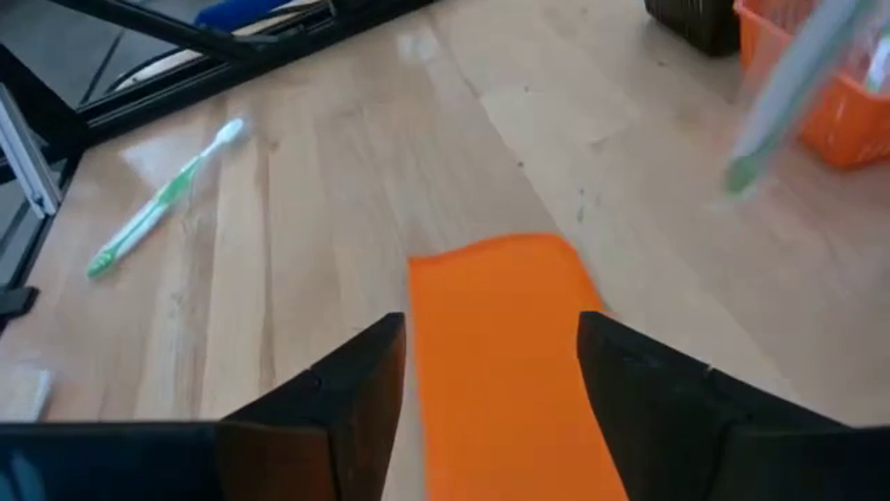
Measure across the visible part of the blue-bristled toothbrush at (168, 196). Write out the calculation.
Actual size ≈ 18.4 cm
Opposite edges: (89, 275), (244, 121)
Size in pixels = √((244 − 89)² + (275 − 121)²) = 218 px
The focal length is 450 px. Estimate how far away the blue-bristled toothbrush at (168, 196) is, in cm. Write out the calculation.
Depth = focal length × actual size ÷ size in pixels = 450 × 18.4 ÷ 218 = 38.0 cm
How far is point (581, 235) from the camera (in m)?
0.26
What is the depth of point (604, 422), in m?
0.09
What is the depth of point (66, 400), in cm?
29.0
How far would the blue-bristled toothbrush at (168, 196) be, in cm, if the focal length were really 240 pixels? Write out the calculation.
Depth = focal length × actual size ÷ size in pixels = 240 × 18.4 ÷ 218 = 20.3 cm
